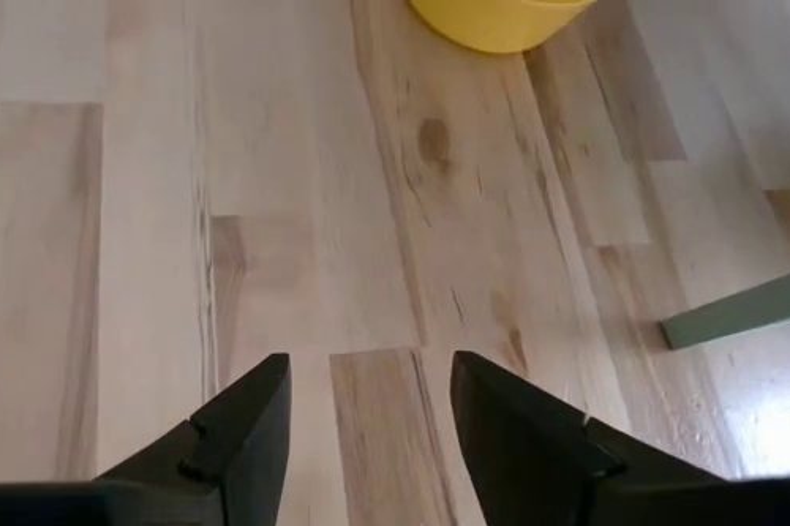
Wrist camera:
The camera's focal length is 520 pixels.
For the TCP to aim directly at the yellow mini bowl at 500,26, the required in-plane correction is 2.9 inches to the right and 3.5 inches up.
The distance from the camera to the yellow mini bowl at 500,26 comes out to 10.1 inches.
